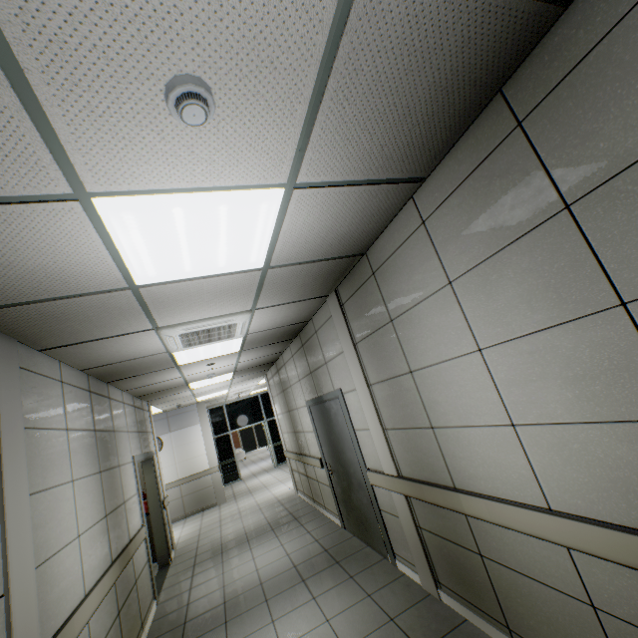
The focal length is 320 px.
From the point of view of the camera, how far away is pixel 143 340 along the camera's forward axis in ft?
11.4

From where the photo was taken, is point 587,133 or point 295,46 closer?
point 295,46

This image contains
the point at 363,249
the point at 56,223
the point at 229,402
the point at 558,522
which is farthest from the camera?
the point at 229,402

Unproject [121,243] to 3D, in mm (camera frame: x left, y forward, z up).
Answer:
(1142, 1842, 435)

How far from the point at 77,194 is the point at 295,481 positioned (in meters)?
8.53

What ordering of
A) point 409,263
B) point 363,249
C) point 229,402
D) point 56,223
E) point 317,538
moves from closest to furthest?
1. point 56,223
2. point 409,263
3. point 363,249
4. point 317,538
5. point 229,402

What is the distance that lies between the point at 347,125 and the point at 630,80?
1.08 meters

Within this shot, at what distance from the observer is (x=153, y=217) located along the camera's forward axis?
1.72 meters

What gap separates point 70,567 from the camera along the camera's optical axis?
2.67 m

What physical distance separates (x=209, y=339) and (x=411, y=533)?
3.13 m

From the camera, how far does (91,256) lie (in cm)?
187

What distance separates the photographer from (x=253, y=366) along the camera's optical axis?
23.9 ft

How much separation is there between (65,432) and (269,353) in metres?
3.63

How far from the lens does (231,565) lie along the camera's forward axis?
5340mm

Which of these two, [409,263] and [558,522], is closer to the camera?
[558,522]

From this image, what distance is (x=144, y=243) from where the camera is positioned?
1.91m

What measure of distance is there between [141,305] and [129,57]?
6.69ft

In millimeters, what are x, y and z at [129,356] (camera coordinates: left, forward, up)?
(2287, 3842, -450)

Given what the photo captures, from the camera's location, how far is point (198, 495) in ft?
33.2

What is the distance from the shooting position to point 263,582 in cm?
445

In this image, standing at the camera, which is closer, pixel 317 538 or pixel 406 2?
pixel 406 2

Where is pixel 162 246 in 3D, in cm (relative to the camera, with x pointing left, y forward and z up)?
(97, 199, 45)

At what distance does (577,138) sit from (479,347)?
119 centimetres
